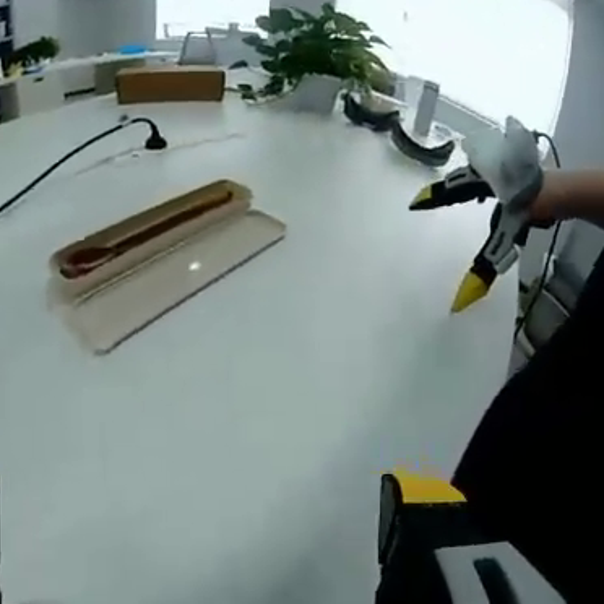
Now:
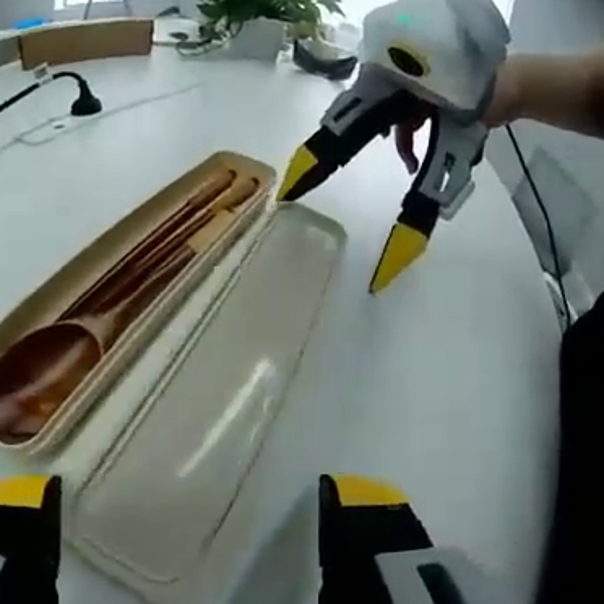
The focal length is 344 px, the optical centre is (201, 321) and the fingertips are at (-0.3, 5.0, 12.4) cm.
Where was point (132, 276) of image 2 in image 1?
[153, 233]
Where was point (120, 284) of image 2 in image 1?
[146, 236]
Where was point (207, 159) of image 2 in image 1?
[214, 183]
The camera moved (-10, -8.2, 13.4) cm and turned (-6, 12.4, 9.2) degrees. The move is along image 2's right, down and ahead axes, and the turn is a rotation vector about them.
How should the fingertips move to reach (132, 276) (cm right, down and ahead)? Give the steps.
Same point in image 1: (153, 233)
Lens distortion: small
Corrected for the turn = (153, 233) rotated by (6, -12.4, -9.2) degrees = (52, 203)
Parallax in x = 52 - 132 = -80 px
Pixels from centre = 52 - 201 = -149 px
Depth = (focal length * move right - pixels from centre * move ahead) / parallax = (344 * (-10) - (-149) * 13.4) / (-80) = (-3440 - (-1996.6)) / (-80) = -1443.4 / (-80) = 18.0 cm
Right of the camera = (x - centre x) * depth / focal length = (132 - 201) * 18.0 / 344 = -3.6 cm
Down from the camera = (y - centre y) * depth / focal length = (276 - 321) * 18.0 / 344 = -2.4 cm
From the fingertips = (right, down, depth) - fingertips = (-3.6, -2.4, 18.0) - (-0.3, 5.0, 12.4) = (-3.3, -7.4, 5.6) cm
Is that point where the fingertips would close? no
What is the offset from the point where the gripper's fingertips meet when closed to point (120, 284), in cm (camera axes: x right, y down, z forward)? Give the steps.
Same point in image 1: (146, 236)
Lens distortion: small
Corrected for the turn = (146, 236) rotated by (6, -12.4, -9.2) degrees = (45, 207)
Parallax in y = 207 - 284 = -77 px
Pixels from centre = 207 - 321 = -114 px
Depth = (focal length * move down - pixels from centre * move ahead) / parallax = (344 * (-8.2) - (-114) * 13.4) / (-77) = (-2820.8 - (-1527.6)) / (-77) = -1293.2 / (-77) = 16.8 cm
Right of the camera = (x - centre x) * depth / focal length = (120 - 201) * 16.8 / 344 = -4.0 cm
Down from the camera = (y - centre y) * depth / focal length = (284 - 321) * 16.8 / 344 = -1.8 cm
From the fingertips = (right, down, depth) - fingertips = (-4.0, -1.8, 16.8) - (-0.3, 5.0, 12.4) = (-3.7, -6.8, 4.4) cm
Is that point where the fingertips would close? no
